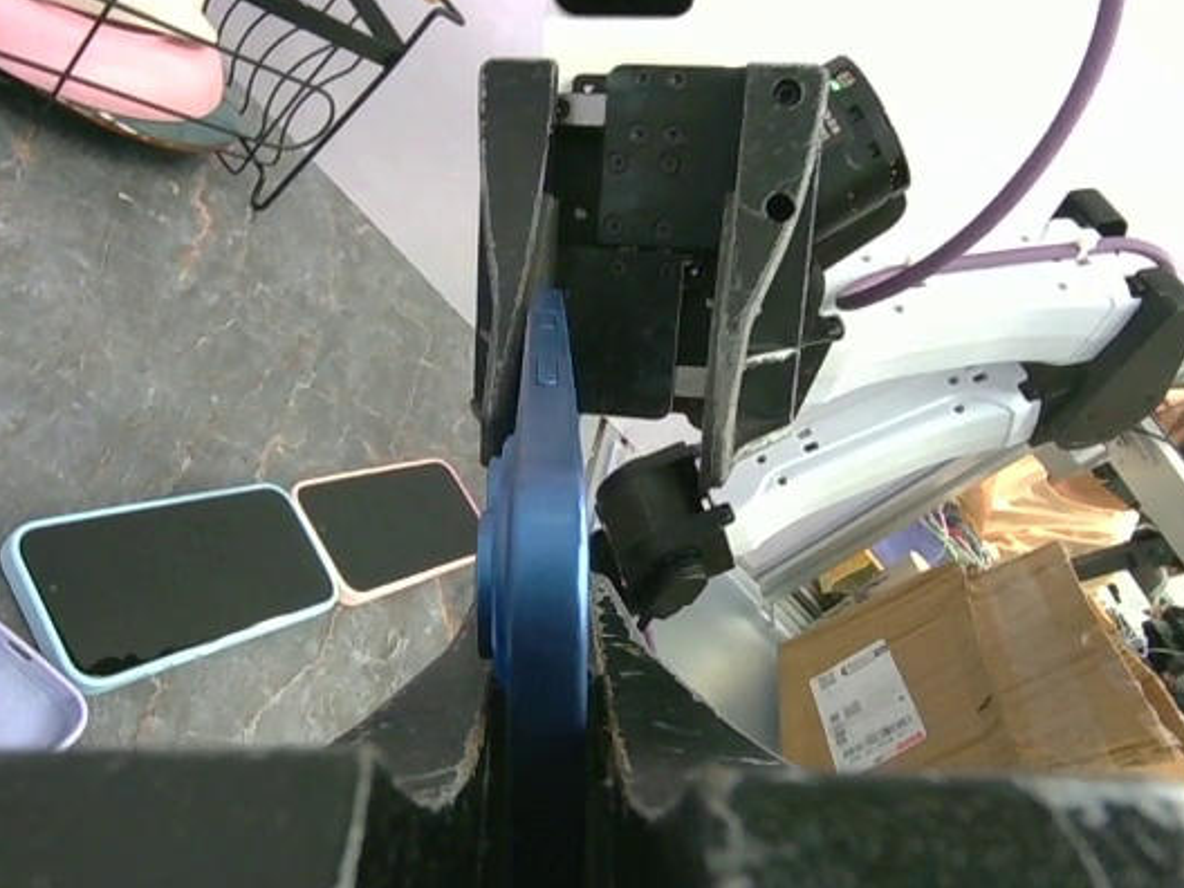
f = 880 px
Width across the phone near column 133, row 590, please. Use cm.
Around 7.6 centimeters, I'd say.
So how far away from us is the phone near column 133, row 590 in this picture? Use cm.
It's roughly 37.3 centimeters from the lens.
